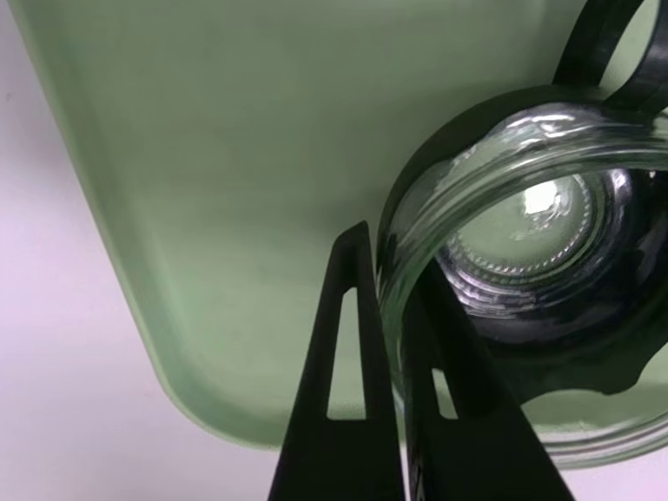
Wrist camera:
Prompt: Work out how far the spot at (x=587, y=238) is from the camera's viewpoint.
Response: 6.2 in

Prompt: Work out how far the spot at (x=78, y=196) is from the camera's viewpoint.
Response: 6.3 in

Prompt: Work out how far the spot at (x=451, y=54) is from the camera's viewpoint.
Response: 5.1 in

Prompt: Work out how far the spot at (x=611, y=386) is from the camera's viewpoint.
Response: 6.3 in

